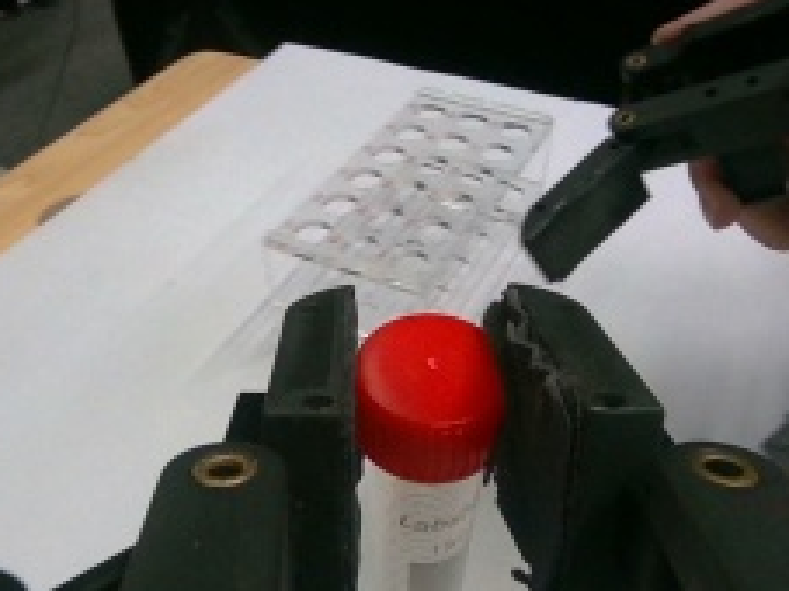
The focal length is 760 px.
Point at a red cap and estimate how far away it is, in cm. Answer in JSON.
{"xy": [432, 405], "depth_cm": 8.8}
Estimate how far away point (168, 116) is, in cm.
60.2
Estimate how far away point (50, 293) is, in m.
0.422
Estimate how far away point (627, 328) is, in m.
0.383
